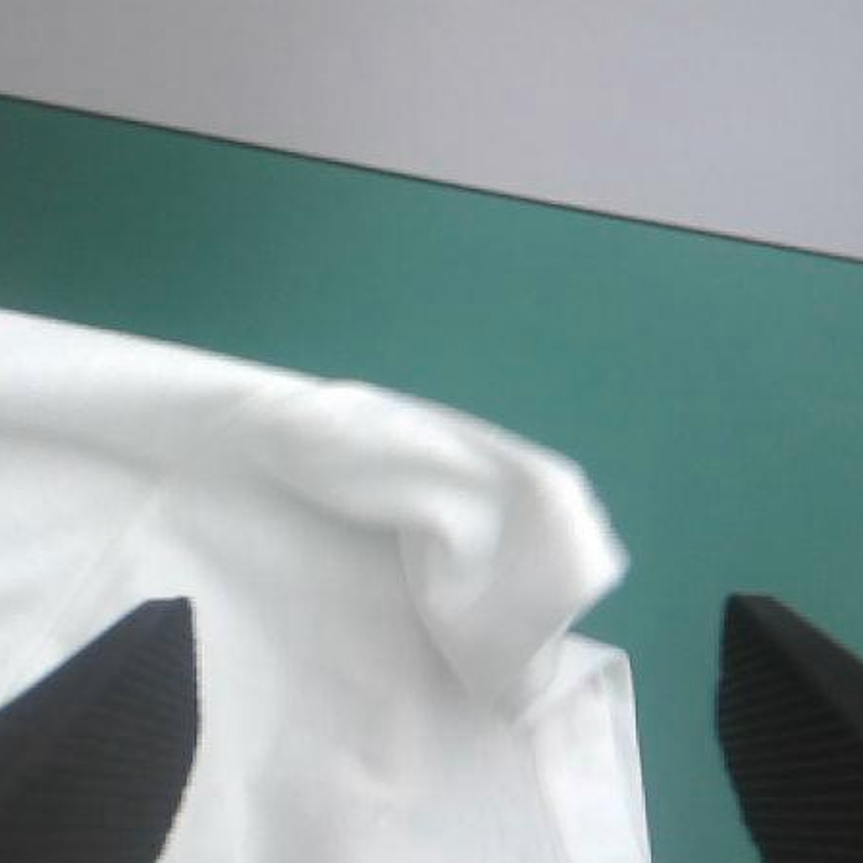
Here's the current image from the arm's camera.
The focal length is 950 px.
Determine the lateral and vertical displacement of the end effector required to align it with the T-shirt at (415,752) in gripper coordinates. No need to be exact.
1 cm left, 10 cm down

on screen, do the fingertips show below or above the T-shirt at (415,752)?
above

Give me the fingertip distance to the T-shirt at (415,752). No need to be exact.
about 14 cm

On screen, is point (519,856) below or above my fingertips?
below

